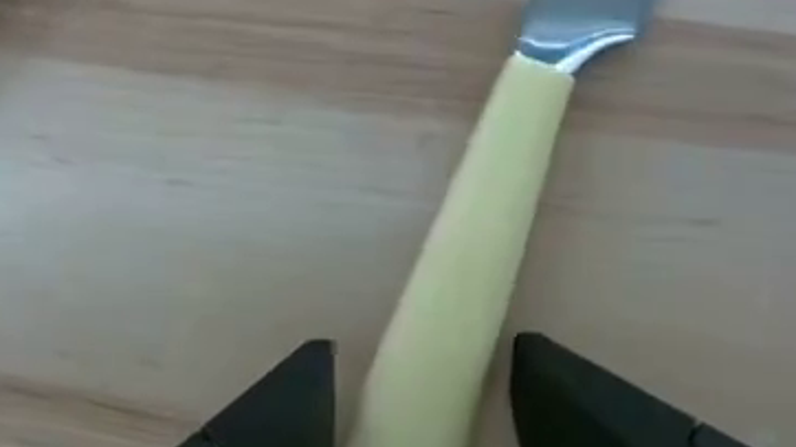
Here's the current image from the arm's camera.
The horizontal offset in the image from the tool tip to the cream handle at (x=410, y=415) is 6 millimetres to the left.
